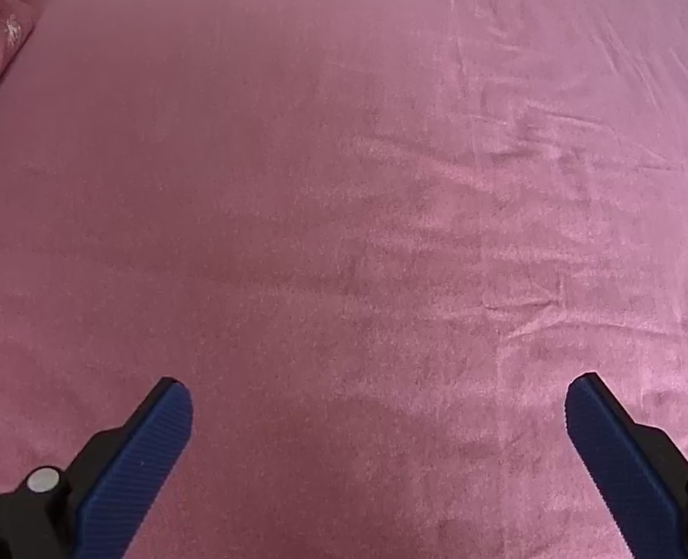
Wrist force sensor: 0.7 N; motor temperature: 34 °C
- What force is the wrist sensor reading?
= 0.7 N
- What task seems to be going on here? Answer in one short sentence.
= The gripper is open above the fabric, but no clear task can be made out.
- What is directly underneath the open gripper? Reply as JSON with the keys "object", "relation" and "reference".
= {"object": "pink fabric", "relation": "under", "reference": "gripper"}
- closest to cam between the pink bedspread at column 377, row 167 and point column 382, row 53?
= pink bedspread at column 377, row 167
- Who's closer to the camera, point column 187, row 525 or point column 643, row 220?
= point column 187, row 525
- point column 348, row 268 vs point column 120, row 377, which is further away
= point column 348, row 268
- Find the distance between the pink bedspread at column 377, row 167 and point column 348, row 268. Measure in cm.
= 13.0
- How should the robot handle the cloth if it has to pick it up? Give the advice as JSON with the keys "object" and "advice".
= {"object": "pink cloth", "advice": "Pinch a raised fold gently and lift slowly so the fabric does not snag or stretch."}
